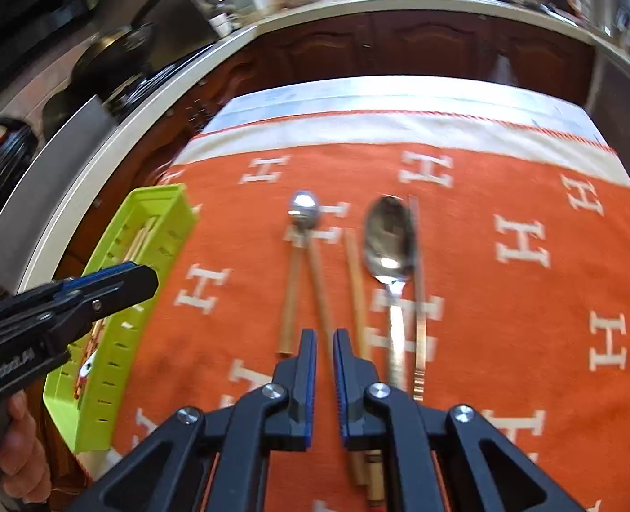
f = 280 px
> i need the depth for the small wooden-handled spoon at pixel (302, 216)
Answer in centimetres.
22.6 centimetres
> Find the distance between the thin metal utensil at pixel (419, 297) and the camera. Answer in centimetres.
17.2 centimetres
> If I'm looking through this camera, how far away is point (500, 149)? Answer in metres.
0.221 metres
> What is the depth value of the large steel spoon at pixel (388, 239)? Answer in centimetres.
18.6 centimetres
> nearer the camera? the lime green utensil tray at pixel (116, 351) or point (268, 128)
the lime green utensil tray at pixel (116, 351)
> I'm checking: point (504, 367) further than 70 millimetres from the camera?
yes
